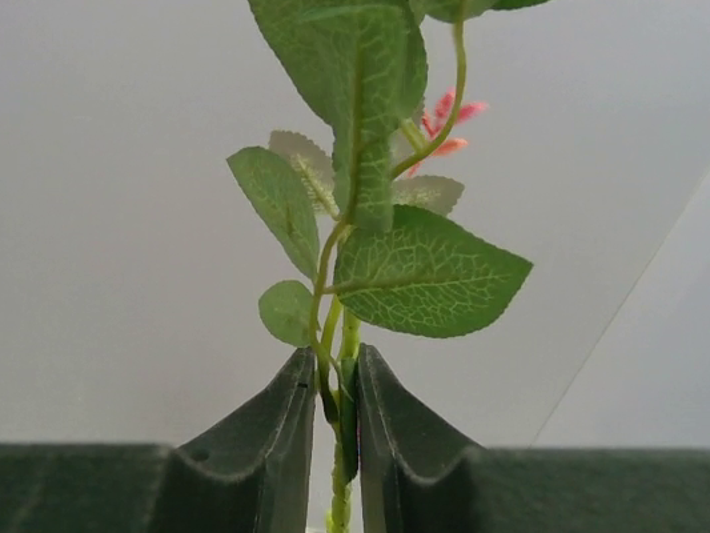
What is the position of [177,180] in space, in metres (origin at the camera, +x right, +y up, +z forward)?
(-0.157, 0.076, 0.460)

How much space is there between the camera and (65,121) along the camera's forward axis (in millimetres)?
426

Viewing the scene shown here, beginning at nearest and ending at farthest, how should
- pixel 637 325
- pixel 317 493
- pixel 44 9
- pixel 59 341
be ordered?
pixel 44 9, pixel 59 341, pixel 637 325, pixel 317 493

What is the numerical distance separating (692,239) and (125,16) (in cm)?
56.7

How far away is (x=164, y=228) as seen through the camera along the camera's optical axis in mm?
474

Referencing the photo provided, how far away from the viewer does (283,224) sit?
127mm

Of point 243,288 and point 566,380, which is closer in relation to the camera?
point 243,288

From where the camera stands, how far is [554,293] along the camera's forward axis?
57.9cm

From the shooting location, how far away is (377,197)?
0.356 ft

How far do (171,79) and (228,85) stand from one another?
46mm

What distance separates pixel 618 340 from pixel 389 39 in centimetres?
58.3

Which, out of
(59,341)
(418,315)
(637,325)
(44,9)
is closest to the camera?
(418,315)

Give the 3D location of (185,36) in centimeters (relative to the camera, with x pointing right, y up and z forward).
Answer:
(-13.6, 18.4, 42.0)

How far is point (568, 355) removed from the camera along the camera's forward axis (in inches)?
24.25

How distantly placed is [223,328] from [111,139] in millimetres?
203

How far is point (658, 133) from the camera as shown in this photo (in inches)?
20.63

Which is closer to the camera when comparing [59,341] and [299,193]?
[299,193]

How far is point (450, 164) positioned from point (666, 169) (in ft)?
0.754

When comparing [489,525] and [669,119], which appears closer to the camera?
[489,525]

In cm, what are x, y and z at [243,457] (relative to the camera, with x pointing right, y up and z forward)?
(-1.5, -2.6, 7.0)

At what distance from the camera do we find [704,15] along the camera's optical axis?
0.484 meters

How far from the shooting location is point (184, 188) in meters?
0.464

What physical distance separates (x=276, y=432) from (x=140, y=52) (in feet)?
1.380
